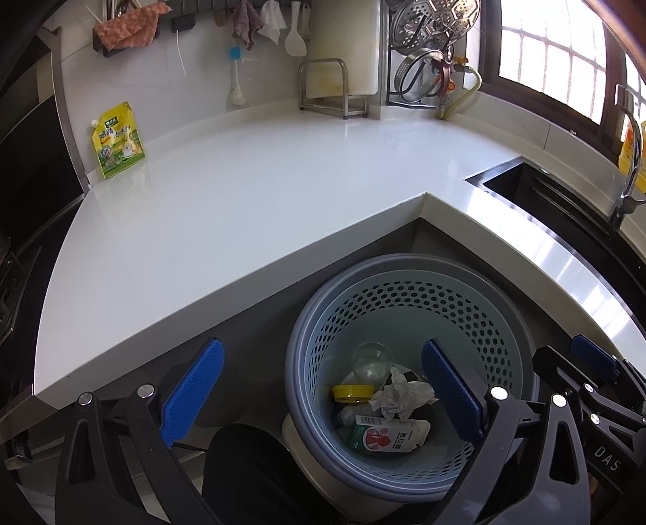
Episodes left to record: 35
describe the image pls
A kitchen corner with a curved white counter and a dark sink, seen from above a round grey basket holding some discarded packaging.
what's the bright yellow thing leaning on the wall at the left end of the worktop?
It's a yellow pouch with green printing on it.
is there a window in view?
Yes, at the upper right.
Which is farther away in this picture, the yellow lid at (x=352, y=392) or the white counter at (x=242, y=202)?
the yellow lid
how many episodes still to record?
35 episodes
